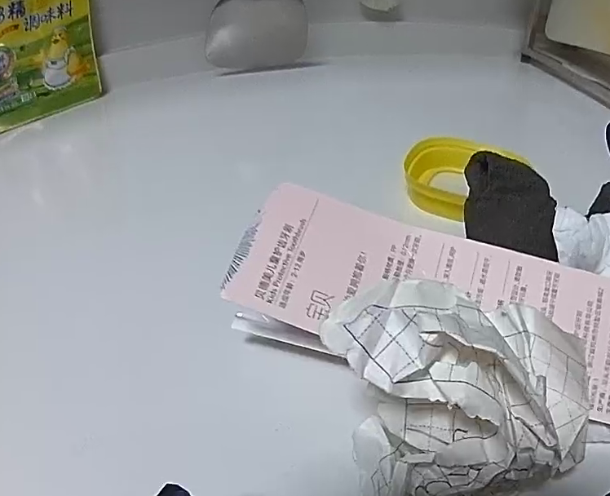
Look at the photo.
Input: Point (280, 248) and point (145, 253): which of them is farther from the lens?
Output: Point (145, 253)
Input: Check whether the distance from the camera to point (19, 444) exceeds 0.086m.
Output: Yes
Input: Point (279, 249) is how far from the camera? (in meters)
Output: 0.167m
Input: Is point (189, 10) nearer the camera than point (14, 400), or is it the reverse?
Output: Point (14, 400)
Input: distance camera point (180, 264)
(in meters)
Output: 0.233m
